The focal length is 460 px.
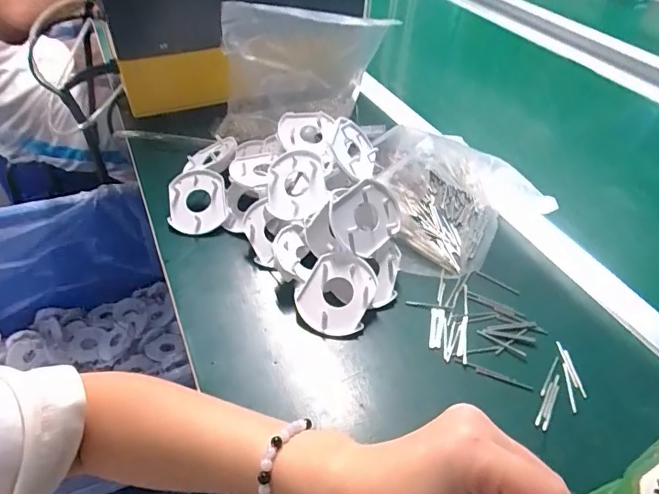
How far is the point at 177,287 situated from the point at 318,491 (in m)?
0.263

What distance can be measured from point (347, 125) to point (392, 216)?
11.0 centimetres

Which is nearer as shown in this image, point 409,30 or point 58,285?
point 58,285

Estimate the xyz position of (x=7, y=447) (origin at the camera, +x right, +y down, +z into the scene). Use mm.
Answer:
(-163, 101, 235)

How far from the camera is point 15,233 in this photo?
0.737 metres

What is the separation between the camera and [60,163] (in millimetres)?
1065

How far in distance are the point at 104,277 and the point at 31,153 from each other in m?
0.413

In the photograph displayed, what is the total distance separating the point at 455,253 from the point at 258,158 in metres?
0.229

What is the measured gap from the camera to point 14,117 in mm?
969

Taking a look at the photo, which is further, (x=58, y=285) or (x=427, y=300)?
(x=58, y=285)

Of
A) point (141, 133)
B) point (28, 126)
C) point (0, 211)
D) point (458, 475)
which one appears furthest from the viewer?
point (28, 126)

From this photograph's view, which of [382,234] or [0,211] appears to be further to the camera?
[0,211]

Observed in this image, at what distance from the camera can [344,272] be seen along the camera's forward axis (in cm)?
40.0

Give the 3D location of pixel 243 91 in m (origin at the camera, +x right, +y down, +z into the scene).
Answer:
(-0.109, -0.199, 0.592)

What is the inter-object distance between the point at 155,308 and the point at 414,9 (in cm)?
135.5

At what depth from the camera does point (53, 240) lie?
2.492ft

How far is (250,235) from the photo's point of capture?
1.460ft

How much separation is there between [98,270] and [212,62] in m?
0.458

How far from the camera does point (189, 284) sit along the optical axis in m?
0.425

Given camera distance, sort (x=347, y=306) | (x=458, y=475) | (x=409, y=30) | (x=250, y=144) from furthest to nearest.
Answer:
(x=409, y=30)
(x=250, y=144)
(x=347, y=306)
(x=458, y=475)

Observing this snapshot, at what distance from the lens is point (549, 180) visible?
1.941 m

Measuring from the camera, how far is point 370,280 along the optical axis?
0.396 m

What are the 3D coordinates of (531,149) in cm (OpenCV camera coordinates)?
(84.6, -40.8, 194.2)
